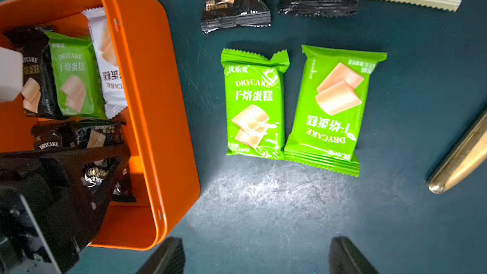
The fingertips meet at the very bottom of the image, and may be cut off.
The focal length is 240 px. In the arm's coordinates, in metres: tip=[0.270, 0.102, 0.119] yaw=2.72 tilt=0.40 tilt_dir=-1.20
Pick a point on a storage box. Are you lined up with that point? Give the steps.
Storage box: pixel (156, 115)
Where the gripper would land: (290, 163)
Offset right in the image ≈ -0.097 m
Offset up in the image ≈ 0.035 m
Image right, in the arm's axes = (cos(yaw), sin(yaw)) = (cos(2.72), sin(2.72)) = (-0.912, 0.409)
Image up, in the arm's axes = (-sin(yaw), cos(yaw)) = (-0.409, -0.912)
Move = offset right × image right + offset up × image up = -0.097 × (-0.912, 0.409) + 0.035 × (-0.409, -0.912) = (0.074, -0.072) m
Goal = tip + move = (0.270, 0.102) + (0.074, -0.072) = (0.344, 0.030) m
Distance to move = √(0.074² + (-0.072)²) = 0.103 m
Lined up (within 0.02 m)? 0.103 ≥ 0.02, so no
